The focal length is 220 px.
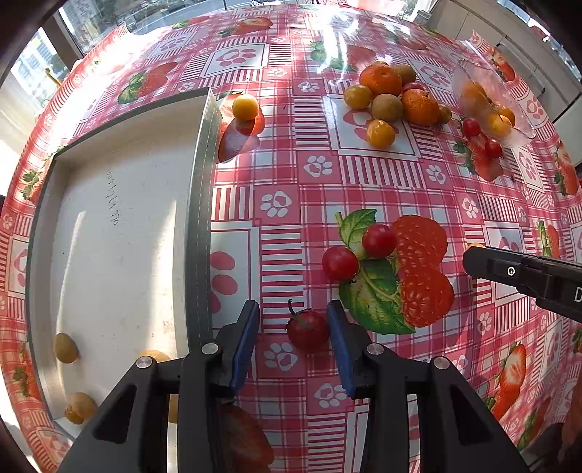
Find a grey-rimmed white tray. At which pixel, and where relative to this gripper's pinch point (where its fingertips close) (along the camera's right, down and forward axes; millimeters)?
(197,204), offset (-52, -59, -16)

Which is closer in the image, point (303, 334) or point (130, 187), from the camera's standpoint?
point (303, 334)

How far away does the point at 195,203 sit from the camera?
0.366 ft

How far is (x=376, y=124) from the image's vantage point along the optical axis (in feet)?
0.451

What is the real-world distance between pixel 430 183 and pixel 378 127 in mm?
59

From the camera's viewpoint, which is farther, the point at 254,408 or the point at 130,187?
the point at 130,187

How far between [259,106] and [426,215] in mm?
161

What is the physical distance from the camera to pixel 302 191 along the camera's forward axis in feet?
0.474

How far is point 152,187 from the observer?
0.140 m

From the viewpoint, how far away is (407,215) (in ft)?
0.463

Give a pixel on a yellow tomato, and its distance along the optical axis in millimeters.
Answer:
(244, 106), 144 millimeters

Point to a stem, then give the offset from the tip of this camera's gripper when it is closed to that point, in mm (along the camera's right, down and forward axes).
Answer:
(294, 314), offset (1, 3, -6)

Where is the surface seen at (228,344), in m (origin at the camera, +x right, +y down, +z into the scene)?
(-0.026, 0.038, 0.081)

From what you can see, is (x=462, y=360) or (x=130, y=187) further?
(x=130, y=187)

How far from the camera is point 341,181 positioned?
5.76 inches

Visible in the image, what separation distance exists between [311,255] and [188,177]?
0.333 ft

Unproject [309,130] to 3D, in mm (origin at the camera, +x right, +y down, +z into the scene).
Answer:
(13, -91, 156)

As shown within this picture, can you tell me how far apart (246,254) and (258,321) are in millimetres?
42

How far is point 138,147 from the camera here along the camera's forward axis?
148 millimetres

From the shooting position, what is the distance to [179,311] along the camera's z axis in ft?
0.402
